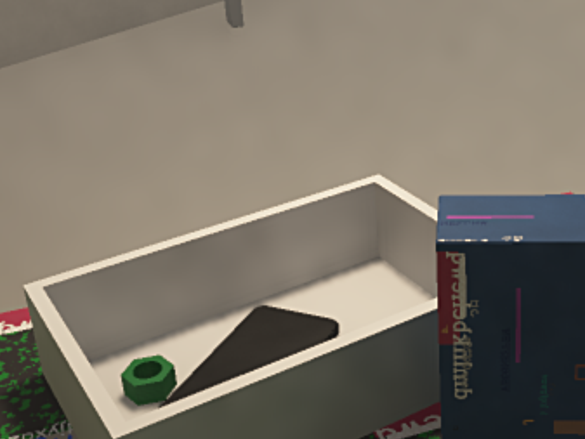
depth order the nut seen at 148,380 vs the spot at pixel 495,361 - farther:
the nut seen at 148,380
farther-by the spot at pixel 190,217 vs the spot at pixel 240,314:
158.8 centimeters
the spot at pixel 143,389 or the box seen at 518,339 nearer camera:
the box seen at 518,339
